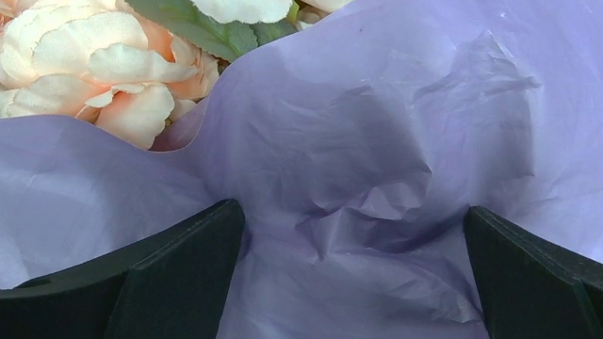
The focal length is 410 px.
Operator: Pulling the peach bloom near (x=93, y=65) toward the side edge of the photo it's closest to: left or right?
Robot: left
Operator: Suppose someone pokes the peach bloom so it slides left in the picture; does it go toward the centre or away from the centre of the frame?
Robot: away from the centre
